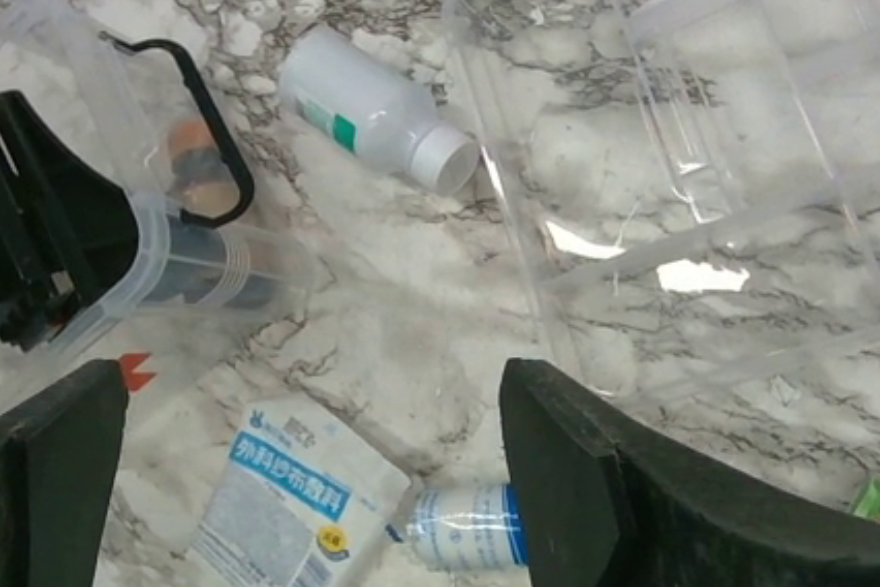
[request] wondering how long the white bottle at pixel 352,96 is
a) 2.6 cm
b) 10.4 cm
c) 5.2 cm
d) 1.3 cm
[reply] b) 10.4 cm
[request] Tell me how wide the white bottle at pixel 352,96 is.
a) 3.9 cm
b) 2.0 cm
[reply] a) 3.9 cm
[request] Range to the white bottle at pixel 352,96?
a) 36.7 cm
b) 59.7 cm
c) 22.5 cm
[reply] a) 36.7 cm
